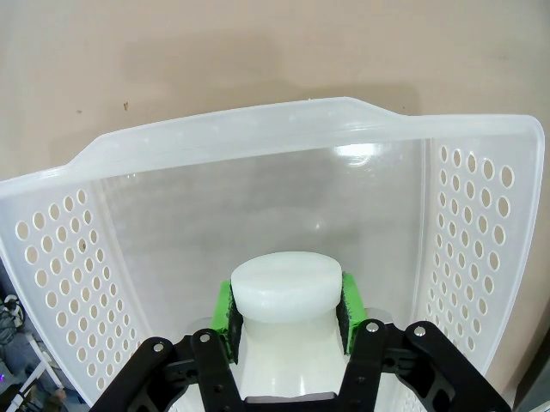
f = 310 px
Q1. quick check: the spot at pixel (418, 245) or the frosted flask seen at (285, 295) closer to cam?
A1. the frosted flask seen at (285, 295)

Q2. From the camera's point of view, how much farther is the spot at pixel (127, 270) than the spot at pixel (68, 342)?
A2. ~55 millimetres

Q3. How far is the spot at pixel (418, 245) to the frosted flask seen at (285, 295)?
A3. ~88 millimetres

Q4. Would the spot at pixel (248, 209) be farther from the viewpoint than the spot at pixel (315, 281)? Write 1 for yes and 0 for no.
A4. 1

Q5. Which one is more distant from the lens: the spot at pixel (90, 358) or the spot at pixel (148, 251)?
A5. the spot at pixel (148, 251)

